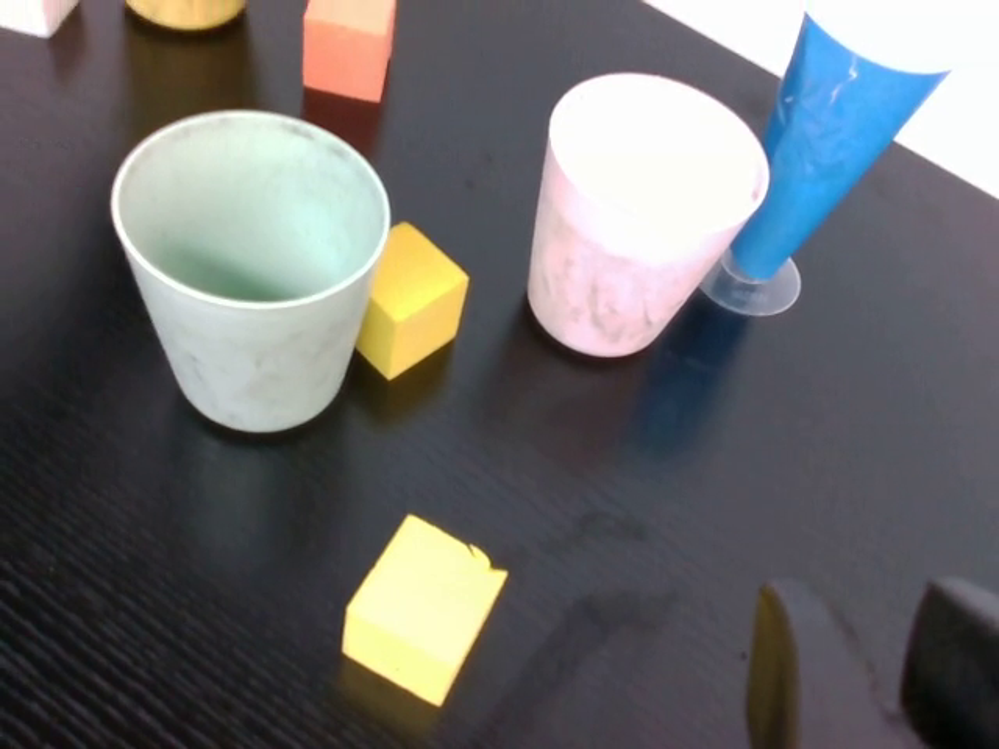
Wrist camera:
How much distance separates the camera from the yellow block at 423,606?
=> That's 27.8 cm.
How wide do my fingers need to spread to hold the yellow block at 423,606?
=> It's about 3.7 cm across.
